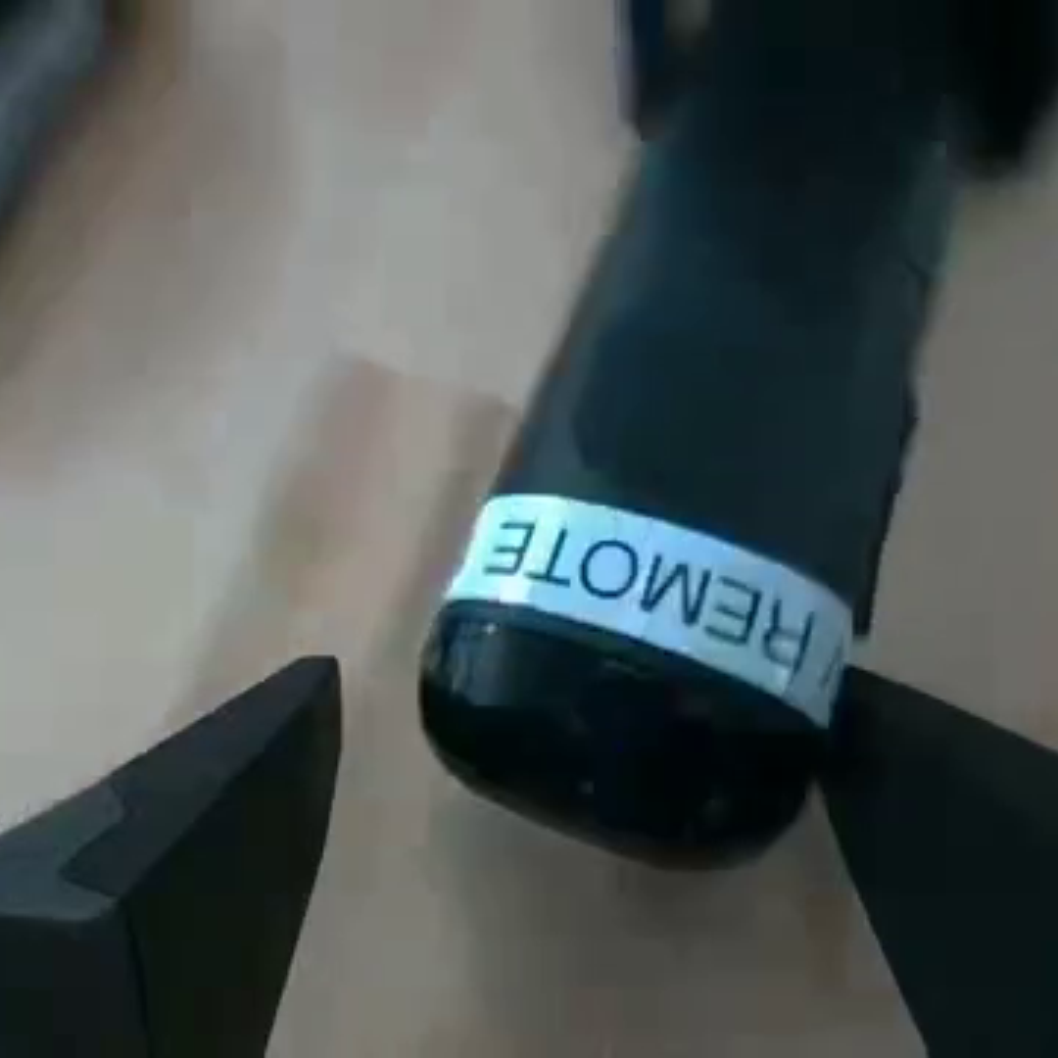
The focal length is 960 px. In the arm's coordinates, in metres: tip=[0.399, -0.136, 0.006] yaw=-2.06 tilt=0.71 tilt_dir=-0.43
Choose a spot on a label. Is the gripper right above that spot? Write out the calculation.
Label: at (577, 559)
Spot straight below the gripper: (571, 703)
Gap right in the image ~ 0.000 m
Gap up in the image ~ 0.010 m
Image right, in the arm's axes = (cos(yaw), sin(yaw)) = (cos(-2.06), sin(-2.06)) = (-0.470, -0.883)
Image up, in the arm's axes = (-sin(yaw), cos(yaw)) = (0.883, -0.470)
Move = gap right * image right + gap up * image up = 0.000 * (-0.470, -0.883) + 0.010 * (0.883, -0.470) = (0.009, -0.005) m
New position = tip + move = (0.399, -0.136) + (0.009, -0.005) = (0.408, -0.141) m
Distance to move = sqrt(0.009**2 + (-0.005)**2) = 0.010 m
Lined up (within 0.02 m)? 0.010 < 0.02, so yes
